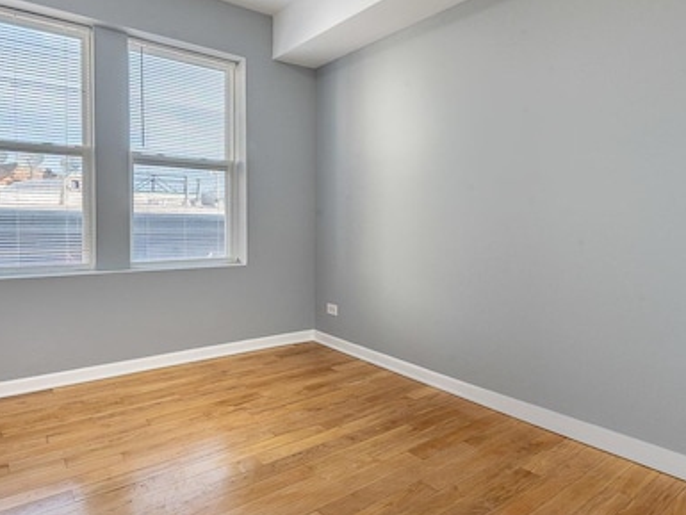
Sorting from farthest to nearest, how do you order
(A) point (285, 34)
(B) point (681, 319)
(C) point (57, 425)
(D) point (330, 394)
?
(A) point (285, 34) → (D) point (330, 394) → (C) point (57, 425) → (B) point (681, 319)

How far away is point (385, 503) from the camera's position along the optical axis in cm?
191

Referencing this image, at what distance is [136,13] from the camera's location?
3219 millimetres

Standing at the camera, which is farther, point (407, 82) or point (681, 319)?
point (407, 82)

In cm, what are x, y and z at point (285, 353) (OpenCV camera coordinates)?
(-50, 82, 396)

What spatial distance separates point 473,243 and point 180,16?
9.16 ft

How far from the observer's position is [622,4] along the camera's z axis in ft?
7.29

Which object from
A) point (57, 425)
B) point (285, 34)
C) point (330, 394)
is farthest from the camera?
point (285, 34)

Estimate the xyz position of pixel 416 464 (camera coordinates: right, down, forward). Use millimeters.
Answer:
(343, 975, 2225)

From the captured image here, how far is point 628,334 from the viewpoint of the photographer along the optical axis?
2.30m

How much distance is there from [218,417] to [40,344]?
1380mm

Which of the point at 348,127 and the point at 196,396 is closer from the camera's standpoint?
the point at 196,396

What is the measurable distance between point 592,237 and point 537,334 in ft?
2.05

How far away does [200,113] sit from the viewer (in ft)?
12.3

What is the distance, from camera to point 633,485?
209 cm

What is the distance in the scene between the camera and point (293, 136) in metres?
4.14

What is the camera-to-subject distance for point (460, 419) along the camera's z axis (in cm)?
273

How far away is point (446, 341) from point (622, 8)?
215 centimetres

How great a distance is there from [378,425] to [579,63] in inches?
88.7

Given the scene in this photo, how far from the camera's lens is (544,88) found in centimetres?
256

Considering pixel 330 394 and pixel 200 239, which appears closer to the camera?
pixel 330 394

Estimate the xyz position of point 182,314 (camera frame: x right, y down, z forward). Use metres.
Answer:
(-1.29, 0.45, 3.63)

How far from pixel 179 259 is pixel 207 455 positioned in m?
1.88
